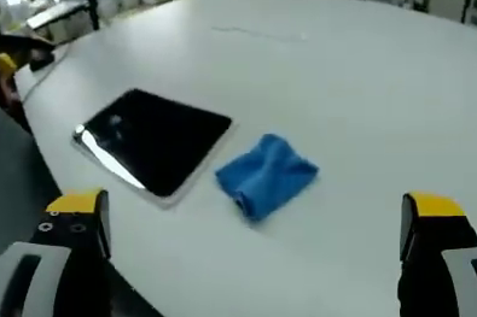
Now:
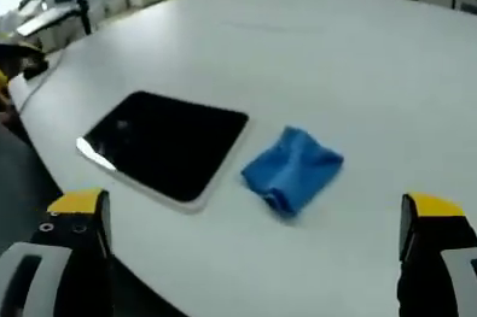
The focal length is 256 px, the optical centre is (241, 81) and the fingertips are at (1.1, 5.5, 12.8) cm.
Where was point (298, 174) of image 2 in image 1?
[268, 180]
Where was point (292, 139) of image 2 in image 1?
[269, 146]
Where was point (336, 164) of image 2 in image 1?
[310, 174]
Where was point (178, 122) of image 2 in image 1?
[166, 121]
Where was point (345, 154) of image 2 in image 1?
[321, 165]
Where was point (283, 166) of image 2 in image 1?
[256, 171]
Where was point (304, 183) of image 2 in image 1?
[274, 190]
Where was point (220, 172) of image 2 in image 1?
[197, 172]
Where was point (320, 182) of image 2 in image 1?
[292, 190]
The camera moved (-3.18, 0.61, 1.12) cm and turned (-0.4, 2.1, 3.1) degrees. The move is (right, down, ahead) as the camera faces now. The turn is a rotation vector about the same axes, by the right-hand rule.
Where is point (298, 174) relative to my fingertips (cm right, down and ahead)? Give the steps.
Match in image 1: (268, 180)
Lens distortion: small
With the camera's turn undone = (268, 180) rotated by (0.4, -2.1, -3.1) degrees = (264, 176)
Parallax in x = 264 - 298 = -34 px
Pixels from centre = 264 - 241 = 23 px
Depth = (focal length · move right - pixels from centre · move ahead) / parallax = (256 · (-3.18) - 23 · 1.12) / (-34) = (-814.08 - 25.76) / (-34) = -839.84 / (-34) = 24.7 cm
Right of the camera ≈ 5.8 cm
Down from the camera ≈ 9.6 cm
From the fingertips = (right, down, depth) - fingertips = (5.8, 9.6, 24.7) - (1.1, 5.5, 12.8) = (4.7, 4.1, 11.9) cm
Is that point where the fingertips would close? no
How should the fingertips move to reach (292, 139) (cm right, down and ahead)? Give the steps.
Match in image 1: (269, 146)
Lens distortion: small
With the camera's turn undone = (269, 146) rotated by (0.4, -2.1, -3.1) degrees = (263, 143)
Parallax in x = 263 - 292 = -29 px
Pixels from centre = 263 - 241 = 22 px
Depth = (focal length · move right - pixels from centre · move ahead) / parallax = (256 · (-3.18) - 22 · 1.12) / (-29) = (-814.08 - 24.64) / (-29) = -838.72 / (-29) = 28.9 cm
Right of the camera ≈ 6.0 cm
Down from the camera ≈ 6.7 cm
From the fingertips = (right, down, depth) - fingertips = (6.0, 6.7, 28.9) - (1.1, 5.5, 12.8) = (4.9, 1.2, 16.1) cm
Is that point where the fingertips would close? no
